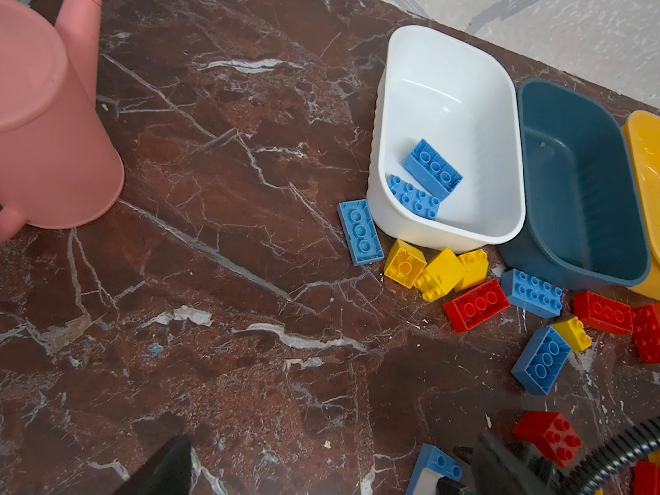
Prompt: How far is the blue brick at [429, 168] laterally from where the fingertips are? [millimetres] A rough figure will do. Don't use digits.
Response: right by one hundred fifteen millimetres

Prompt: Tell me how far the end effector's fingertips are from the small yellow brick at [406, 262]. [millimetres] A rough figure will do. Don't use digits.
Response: two hundred fifty-four millimetres

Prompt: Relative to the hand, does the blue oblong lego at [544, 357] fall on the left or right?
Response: right

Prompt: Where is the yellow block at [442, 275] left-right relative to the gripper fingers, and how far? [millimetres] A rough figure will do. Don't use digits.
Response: right by one hundred thirteen millimetres

